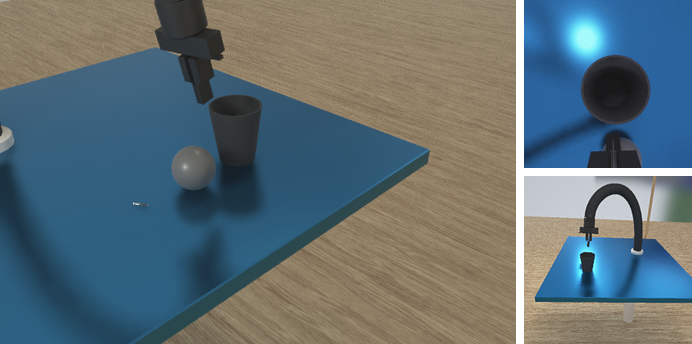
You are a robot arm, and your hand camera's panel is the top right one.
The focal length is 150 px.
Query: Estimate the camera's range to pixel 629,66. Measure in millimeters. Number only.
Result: 201
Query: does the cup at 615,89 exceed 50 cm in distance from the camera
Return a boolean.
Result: false
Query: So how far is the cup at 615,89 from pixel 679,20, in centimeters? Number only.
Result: 19
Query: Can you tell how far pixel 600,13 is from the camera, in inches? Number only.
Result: 11
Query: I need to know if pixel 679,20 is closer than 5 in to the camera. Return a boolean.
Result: false
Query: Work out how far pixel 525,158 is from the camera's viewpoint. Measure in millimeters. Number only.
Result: 261
